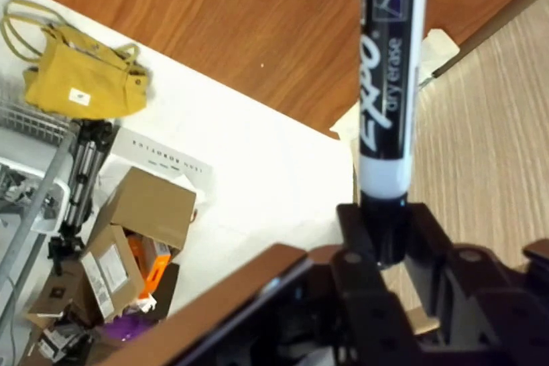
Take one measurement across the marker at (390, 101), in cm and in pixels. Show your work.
Real size ≈ 1.5 cm
Edge pixels: (359, 101), (415, 102)
Apparent size = √((415 - 359)² + (102 - 101)²) = 56 px
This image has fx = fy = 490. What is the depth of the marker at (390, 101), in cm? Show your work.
Depth = focal length · real size / apparent size = 490 · 1.5 / 56 = 13.1 cm
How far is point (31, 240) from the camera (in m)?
1.584
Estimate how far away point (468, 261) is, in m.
0.127
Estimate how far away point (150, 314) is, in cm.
184.7
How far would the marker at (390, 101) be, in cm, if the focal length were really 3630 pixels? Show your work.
Depth = focal length · real size / apparent size = 3630 · 1.5 / 56 = 97.2 cm
